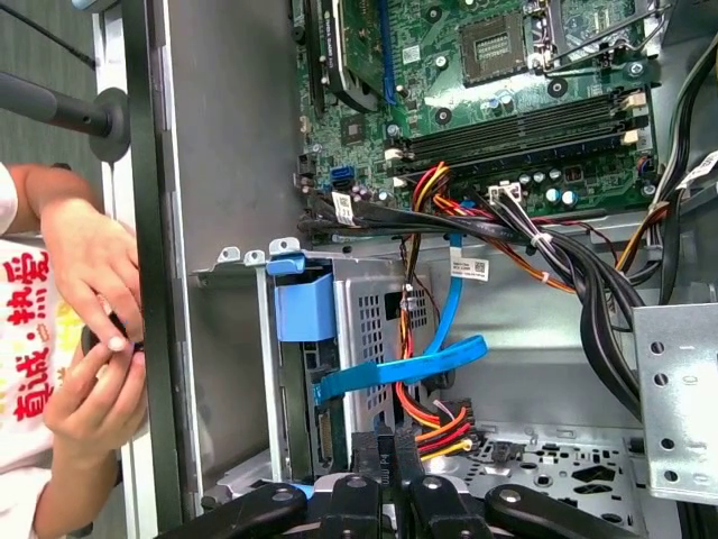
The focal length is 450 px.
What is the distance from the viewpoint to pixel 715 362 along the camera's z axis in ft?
0.433

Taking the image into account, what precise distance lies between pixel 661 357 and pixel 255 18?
1.099 ft

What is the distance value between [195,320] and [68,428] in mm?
283

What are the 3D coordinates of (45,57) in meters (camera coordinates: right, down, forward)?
(-1.304, -0.906, 1.845)

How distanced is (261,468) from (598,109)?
28.8 centimetres

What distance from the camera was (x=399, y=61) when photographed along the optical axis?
1.080 feet

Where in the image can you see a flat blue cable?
(415, 364)

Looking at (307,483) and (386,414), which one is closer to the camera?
(307,483)

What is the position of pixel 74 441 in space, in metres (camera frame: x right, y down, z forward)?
(-0.281, 0.167, 0.438)

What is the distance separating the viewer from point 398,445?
141 mm

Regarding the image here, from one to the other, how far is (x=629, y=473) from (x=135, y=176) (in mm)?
307

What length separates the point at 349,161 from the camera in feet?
1.147

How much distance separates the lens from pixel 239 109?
30.4 centimetres

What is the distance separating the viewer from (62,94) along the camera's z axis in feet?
1.478

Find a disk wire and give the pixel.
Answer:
(432, 417)

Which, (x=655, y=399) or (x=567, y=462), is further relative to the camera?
(x=567, y=462)

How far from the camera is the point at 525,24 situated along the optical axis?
28.8 centimetres

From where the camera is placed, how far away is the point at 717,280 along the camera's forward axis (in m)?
0.172

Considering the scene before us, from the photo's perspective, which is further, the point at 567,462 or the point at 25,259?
the point at 25,259
